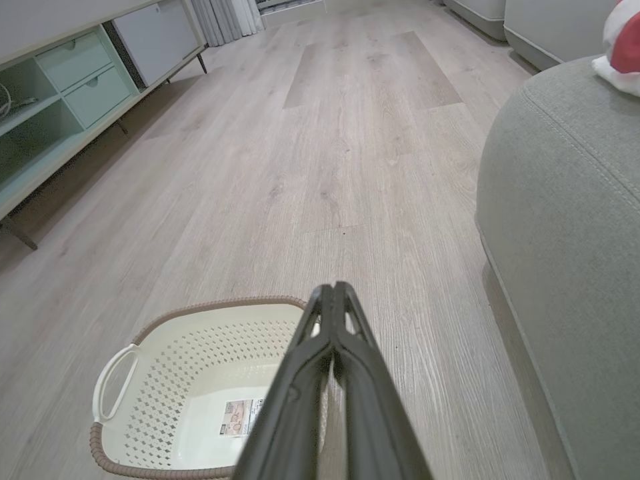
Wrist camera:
The distance between the camera and the seat located at <624, 221> comes out to 0.23 m.
The pale cabinet located at <5, 113> and the seat located at <624, 221> sit about 1.80 m from each other.
The distance from the camera to the basket located at <171, 373> is 0.56 m.
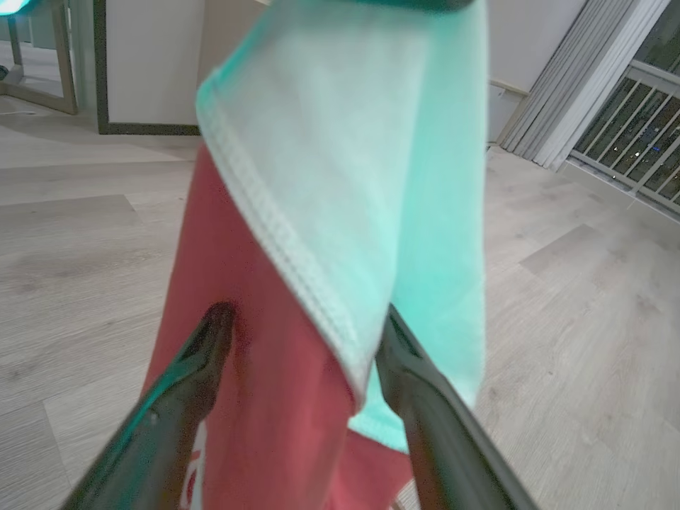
The distance between the camera and the point at <501, 436> comes out to 0.78 m.
The point at <501, 436> and the point at <162, 77> sit about 1.52 m from each other.
The distance from the camera to the point at <665, 413> is 1.09 m.
